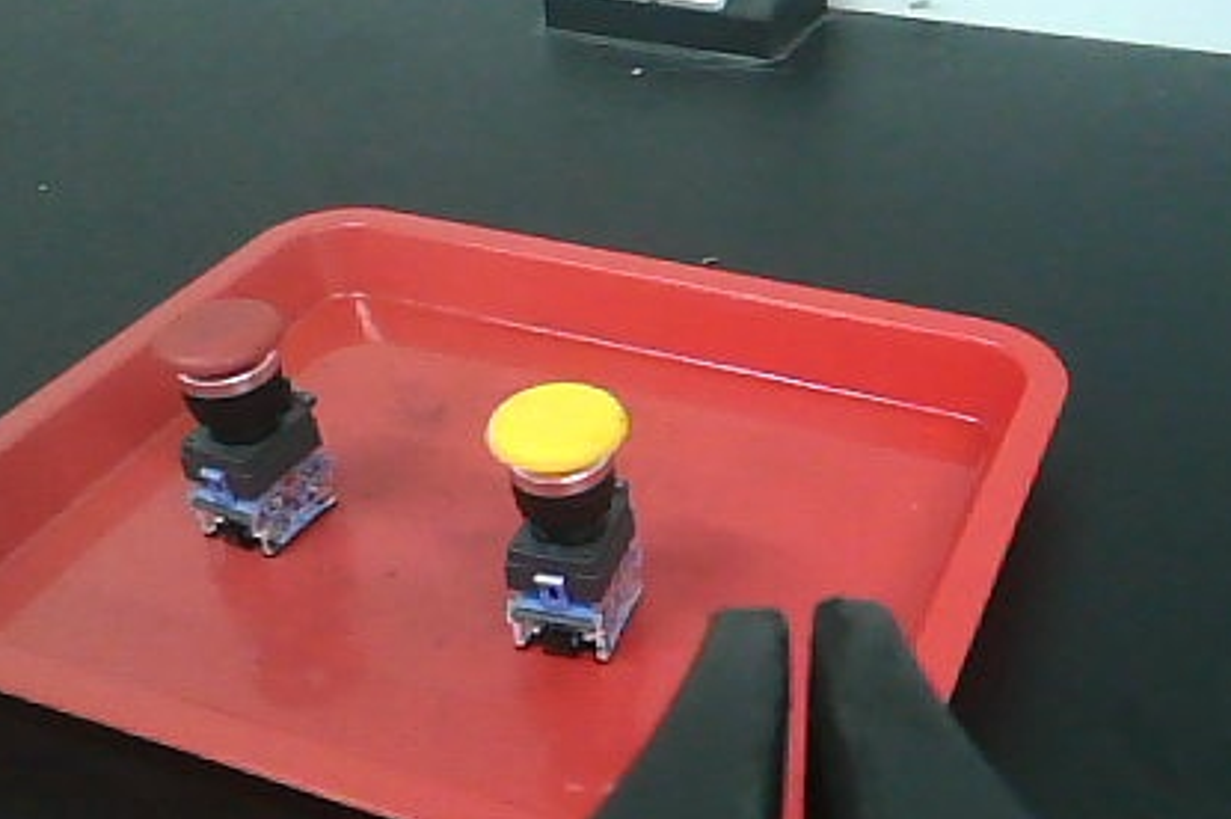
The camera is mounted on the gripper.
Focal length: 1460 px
Can the hand, opened 9 cm, get around the yellow-capped push-button switch at (550, 431)?
(A) No
(B) Yes
Answer:
(B)
Find the distance between the yellow-capped push-button switch at (550, 431) and the tray at (835, 440).
(A) 6.9 cm
(B) 10.0 cm
(C) 21.1 cm
(D) 14.6 cm
Answer:
(D)
Looking at this photo, what's the depth of the tray?
(A) 24.4 cm
(B) 245.1 cm
(C) 113.6 cm
(D) 52.7 cm
Answer:
(D)
